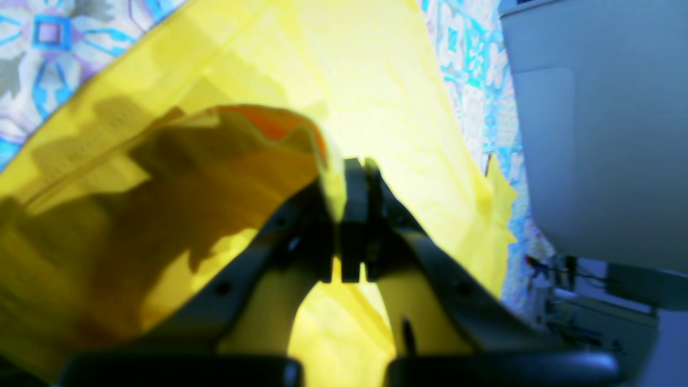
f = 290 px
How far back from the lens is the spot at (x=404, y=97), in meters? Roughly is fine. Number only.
0.31
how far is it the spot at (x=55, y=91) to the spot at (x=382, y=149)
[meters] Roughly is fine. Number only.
0.23
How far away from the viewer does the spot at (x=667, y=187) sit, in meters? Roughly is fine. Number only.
0.69
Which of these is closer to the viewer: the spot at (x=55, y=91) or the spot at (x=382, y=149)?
spot at (x=55, y=91)
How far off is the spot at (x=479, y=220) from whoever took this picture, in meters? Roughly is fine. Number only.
0.53
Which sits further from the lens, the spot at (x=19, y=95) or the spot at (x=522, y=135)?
spot at (x=522, y=135)
